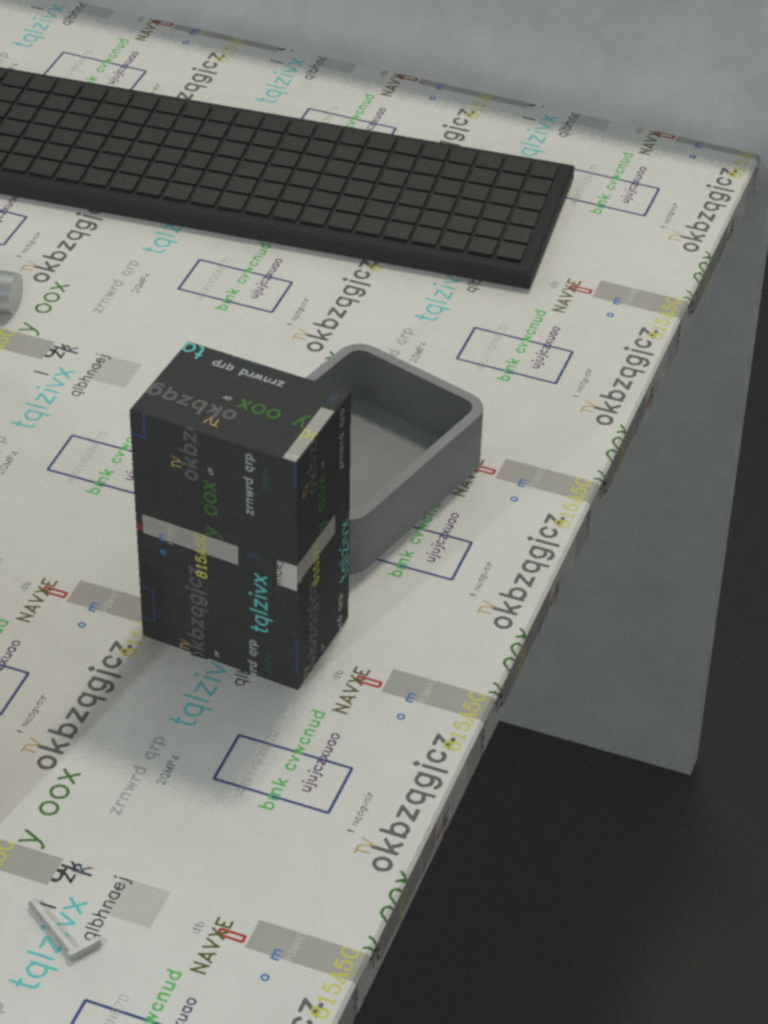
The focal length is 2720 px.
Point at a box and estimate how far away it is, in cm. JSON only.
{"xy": [242, 512], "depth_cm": 142.0}
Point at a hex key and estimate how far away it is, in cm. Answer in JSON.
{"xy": [60, 935], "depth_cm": 135.5}
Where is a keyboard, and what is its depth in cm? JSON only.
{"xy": [279, 178], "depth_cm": 182.1}
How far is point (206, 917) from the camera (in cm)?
137.1
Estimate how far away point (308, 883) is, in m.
1.389
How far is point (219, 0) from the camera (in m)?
1.966
